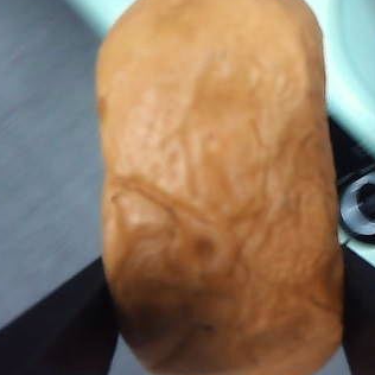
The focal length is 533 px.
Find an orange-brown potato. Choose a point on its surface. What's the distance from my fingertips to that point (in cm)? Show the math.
Where the fingertips would meet: at (230, 264), depth ≈ 12.3 cm
Orange-brown potato: at (217, 173), depth ≈ 9.5 cm
Forward = object depth − fingertip depth = 9.5 − 12.3 = -2.8 cm
Right of the fingertips ≈ -0.3 cm
Down from the fingertips ≈ -2.3 cm
Distance = √(forward² + right² + down²) = √((-2.8)² + (-0.3)² + (-2.3)²) = 3.6 cm
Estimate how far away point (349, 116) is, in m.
0.337
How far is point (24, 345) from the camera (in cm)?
8.0
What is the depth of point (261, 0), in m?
0.104
